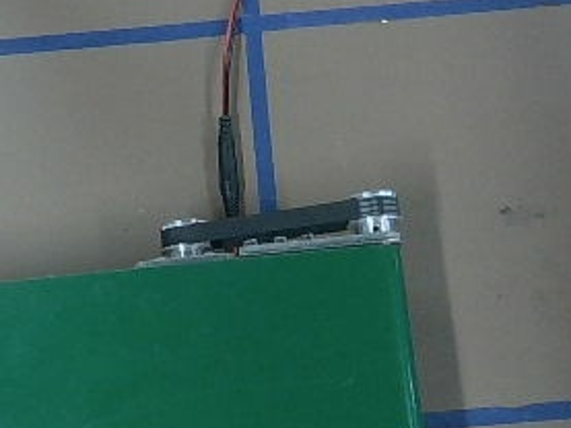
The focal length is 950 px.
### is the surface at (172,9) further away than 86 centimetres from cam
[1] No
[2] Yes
1

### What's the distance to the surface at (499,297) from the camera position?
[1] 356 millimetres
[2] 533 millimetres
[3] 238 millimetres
2

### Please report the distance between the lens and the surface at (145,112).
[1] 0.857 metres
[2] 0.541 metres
2

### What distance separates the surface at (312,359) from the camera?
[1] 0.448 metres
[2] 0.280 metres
1

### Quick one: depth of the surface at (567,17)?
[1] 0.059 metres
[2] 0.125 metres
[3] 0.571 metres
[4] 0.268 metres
3

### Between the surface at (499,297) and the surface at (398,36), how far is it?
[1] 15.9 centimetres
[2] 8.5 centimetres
1

